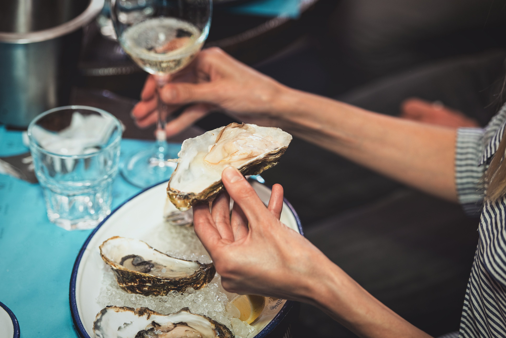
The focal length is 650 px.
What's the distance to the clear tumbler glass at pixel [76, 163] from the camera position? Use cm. 57.3 cm
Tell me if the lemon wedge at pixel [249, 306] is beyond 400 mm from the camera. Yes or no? yes
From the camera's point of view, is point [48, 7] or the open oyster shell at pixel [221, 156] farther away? point [48, 7]
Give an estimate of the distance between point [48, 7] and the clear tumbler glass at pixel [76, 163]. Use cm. 18.8 cm
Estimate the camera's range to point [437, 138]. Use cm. 70.5 cm
